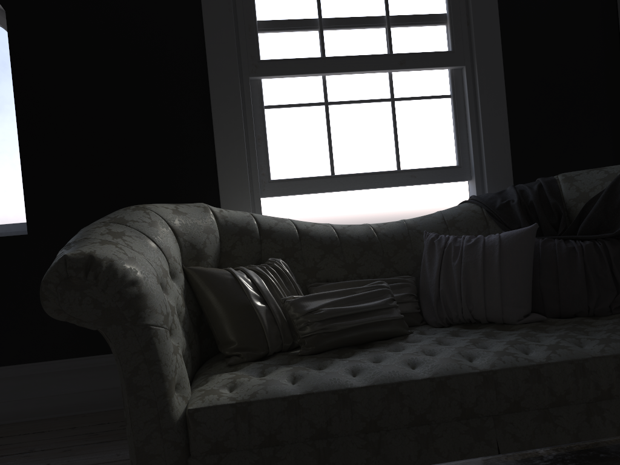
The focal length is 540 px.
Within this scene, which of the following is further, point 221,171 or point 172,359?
point 221,171

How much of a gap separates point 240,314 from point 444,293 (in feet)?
3.12

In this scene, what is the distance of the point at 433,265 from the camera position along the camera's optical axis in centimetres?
257

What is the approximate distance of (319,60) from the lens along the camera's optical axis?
3.27 meters

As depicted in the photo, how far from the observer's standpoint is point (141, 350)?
5.34 feet

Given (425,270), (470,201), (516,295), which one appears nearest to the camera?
(516,295)

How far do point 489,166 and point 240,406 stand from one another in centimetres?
238

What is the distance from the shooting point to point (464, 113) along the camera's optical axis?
11.3 feet

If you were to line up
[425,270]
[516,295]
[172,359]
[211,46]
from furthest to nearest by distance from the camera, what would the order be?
[211,46], [425,270], [516,295], [172,359]

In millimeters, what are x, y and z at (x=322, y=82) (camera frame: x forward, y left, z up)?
(3353, -78, 1007)

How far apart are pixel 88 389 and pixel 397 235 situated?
2.02 meters

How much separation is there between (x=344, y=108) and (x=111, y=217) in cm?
177

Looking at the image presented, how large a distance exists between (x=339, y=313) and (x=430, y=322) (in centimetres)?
57

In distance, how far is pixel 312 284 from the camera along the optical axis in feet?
8.51

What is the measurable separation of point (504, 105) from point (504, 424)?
226 cm

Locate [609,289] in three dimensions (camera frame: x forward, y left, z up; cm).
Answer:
(240, -134, -20)

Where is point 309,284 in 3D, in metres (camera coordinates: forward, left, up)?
(2.60, 0.00, -0.20)

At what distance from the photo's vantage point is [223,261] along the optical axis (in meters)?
2.54

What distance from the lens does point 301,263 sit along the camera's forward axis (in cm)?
265

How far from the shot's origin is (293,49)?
327 cm

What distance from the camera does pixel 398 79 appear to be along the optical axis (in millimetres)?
3416

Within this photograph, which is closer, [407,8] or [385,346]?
[385,346]
